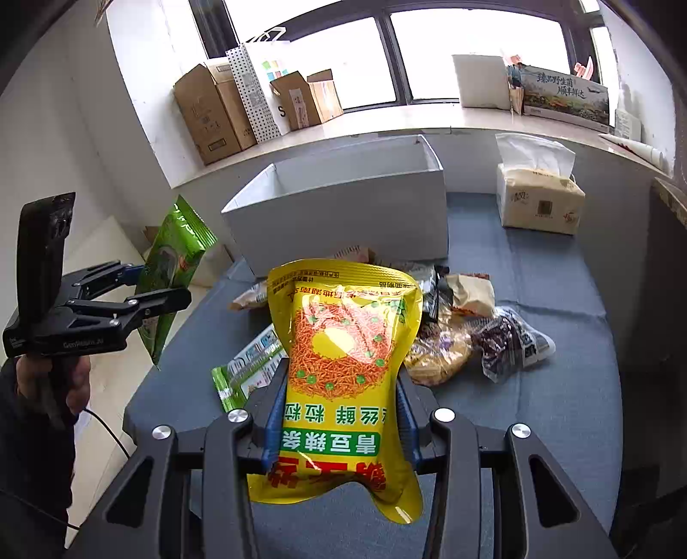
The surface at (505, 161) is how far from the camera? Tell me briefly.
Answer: The camera is separated from the surface at (505, 161) by 30 centimeters.
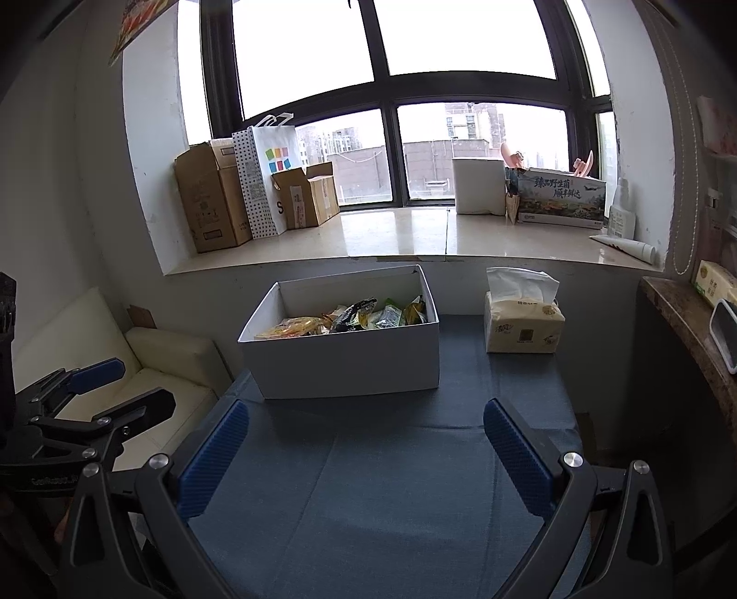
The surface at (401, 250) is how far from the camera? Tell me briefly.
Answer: The camera is separated from the surface at (401, 250) by 58 centimeters.
